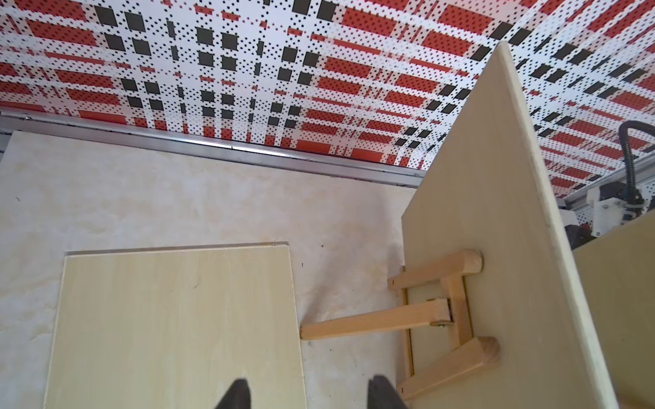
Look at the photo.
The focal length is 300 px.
Checking point (38, 188) against point (552, 366), the one with less depth is point (552, 366).
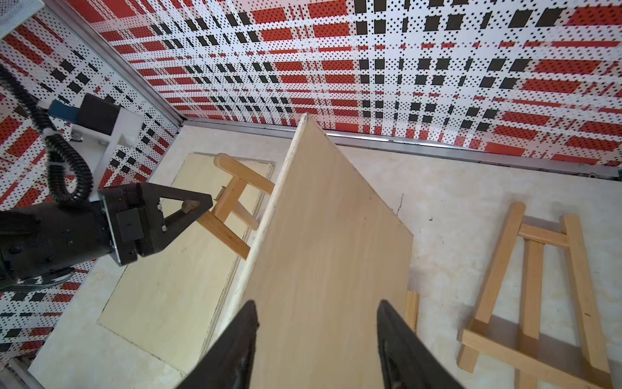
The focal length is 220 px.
Checking point (449, 229) against point (480, 144), the one with less depth is point (449, 229).
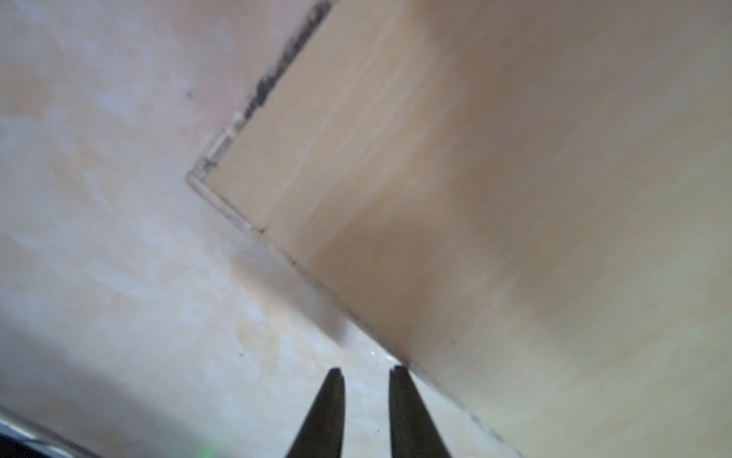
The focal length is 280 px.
Checking point (96, 431) against point (452, 28), the one with less depth is point (452, 28).
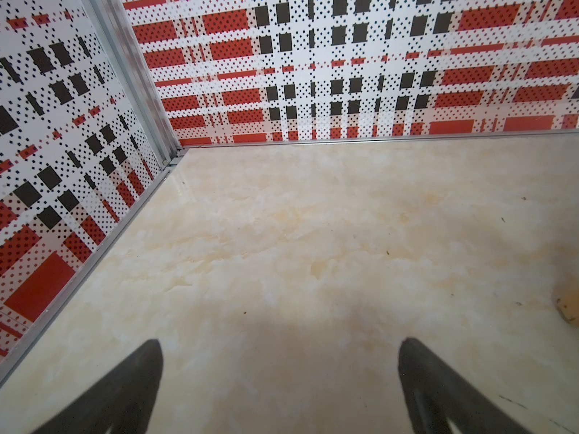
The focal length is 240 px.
Checking point (8, 154) against point (290, 394), the one with less depth is point (290, 394).
